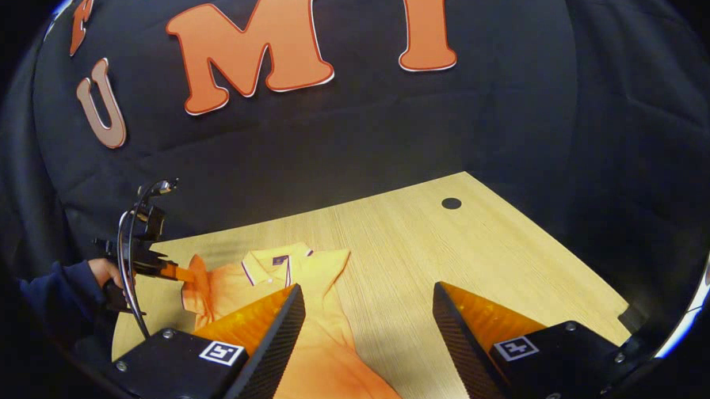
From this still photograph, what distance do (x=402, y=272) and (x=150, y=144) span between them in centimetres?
67.9

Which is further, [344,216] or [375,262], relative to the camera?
[344,216]

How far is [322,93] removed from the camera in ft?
1.624

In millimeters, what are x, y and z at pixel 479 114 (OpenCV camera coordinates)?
(341, -259, 596)

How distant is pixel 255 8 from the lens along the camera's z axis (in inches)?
13.11

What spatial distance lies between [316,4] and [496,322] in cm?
58.8

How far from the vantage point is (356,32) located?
0.413 m

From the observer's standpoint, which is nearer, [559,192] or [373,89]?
[373,89]

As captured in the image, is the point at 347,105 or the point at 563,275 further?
the point at 347,105

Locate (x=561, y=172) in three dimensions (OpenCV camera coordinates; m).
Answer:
(0.722, -0.091, 0.665)

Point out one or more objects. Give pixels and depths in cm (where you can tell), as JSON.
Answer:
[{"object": "shirt", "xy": [320, 382]}, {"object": "sleeve", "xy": [197, 288], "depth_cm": 39.6}]

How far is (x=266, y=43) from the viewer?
39.3cm

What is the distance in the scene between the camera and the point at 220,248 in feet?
1.977

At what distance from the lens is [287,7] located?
0.348m

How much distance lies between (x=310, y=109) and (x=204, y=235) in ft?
1.719

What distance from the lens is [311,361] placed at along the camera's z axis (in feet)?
1.011

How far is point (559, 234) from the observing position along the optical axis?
2.552 ft

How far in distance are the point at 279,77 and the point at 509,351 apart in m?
0.561
